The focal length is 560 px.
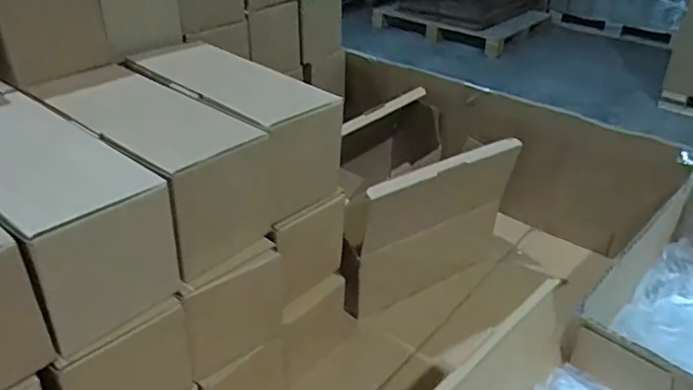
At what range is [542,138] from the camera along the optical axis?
74.1 centimetres

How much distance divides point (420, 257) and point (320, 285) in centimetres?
15.5

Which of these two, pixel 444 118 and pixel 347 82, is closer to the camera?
pixel 444 118

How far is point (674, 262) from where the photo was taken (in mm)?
669

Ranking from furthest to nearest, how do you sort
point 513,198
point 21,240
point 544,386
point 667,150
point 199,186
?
point 513,198 → point 667,150 → point 544,386 → point 199,186 → point 21,240

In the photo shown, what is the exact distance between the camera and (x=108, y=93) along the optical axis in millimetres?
500

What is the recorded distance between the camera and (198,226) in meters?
0.414

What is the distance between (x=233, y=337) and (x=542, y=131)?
49.0 cm

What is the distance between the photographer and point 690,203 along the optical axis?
0.653m

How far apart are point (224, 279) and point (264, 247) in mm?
47

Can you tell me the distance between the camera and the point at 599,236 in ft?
2.401

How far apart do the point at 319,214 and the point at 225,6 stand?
0.304 meters

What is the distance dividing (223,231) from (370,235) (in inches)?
7.79

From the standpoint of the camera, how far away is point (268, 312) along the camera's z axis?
494 millimetres

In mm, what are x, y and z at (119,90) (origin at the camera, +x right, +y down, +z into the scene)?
(-205, -95, 502)

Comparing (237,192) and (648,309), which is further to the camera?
(648,309)

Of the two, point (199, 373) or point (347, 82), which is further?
point (347, 82)

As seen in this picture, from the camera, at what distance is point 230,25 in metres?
0.682

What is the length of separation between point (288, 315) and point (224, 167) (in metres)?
0.189

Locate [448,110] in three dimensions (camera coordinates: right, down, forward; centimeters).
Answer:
(15.3, -12.6, 83.1)

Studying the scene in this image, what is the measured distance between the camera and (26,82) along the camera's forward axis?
502 mm

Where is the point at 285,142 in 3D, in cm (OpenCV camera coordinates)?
(-5.0, -4.3, 45.3)

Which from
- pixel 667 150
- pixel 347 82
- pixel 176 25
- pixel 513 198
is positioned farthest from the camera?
pixel 347 82
